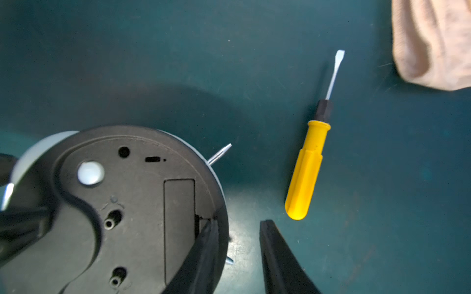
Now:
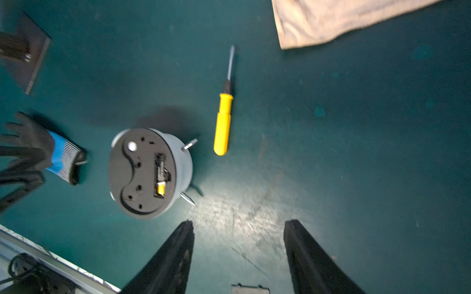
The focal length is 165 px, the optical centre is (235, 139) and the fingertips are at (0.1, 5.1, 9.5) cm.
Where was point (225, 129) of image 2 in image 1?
[312, 177]
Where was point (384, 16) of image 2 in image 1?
out of view
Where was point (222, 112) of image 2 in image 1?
[312, 149]
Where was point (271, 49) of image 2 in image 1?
[382, 73]
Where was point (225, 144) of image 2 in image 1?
[307, 203]
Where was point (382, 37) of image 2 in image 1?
out of view
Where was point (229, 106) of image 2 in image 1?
[323, 142]
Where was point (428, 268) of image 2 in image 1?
out of view
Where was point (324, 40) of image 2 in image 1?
[451, 89]
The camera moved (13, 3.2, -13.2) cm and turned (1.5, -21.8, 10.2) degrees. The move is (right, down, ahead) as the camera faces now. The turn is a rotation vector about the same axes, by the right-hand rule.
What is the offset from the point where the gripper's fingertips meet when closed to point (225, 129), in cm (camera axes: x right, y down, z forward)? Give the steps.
Match in image 1: (312, 177)
Lens distortion: small
Without the rotation = (312, 177) rotated by (-1.5, 21.8, -10.2) degrees = (421, 169)
Parallax in x = 421 − 225 = 196 px
Pixels from centre = 421 − 235 = 186 px
Depth = (focal length × move right − pixels from centre × move ahead) / parallax = (165 × 13 − 186 × (-13.2)) / 196 = (2145 − (-2455.2)) / 196 = 4600.2 / 196 = 23.5 cm
Right of the camera = (x − centre x) × depth / focal length = (225 − 235) × 23.5 / 165 = -1.4 cm
Down from the camera = (y − centre y) × depth / focal length = (129 − 139) × 23.5 / 165 = -1.4 cm
From the fingertips = (right, down, depth) − fingertips = (-1.4, -1.4, 23.5) − (0.1, 5.1, 9.5) = (-1.5, -6.5, 14.0) cm
Between the fingers? no
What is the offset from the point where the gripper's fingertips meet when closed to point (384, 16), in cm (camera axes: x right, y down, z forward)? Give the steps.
Match in image 1: out of view, so can't triangulate
Depth by eye ≈ 18.7 cm
Right of the camera ≈ 17.0 cm
Down from the camera ≈ -13.1 cm
From the fingertips = (right, down, depth) − fingertips = (17.0, -13.1, 18.7) − (0.1, 5.1, 9.5) = (16.9, -18.2, 9.2) cm
Between the fingers? no
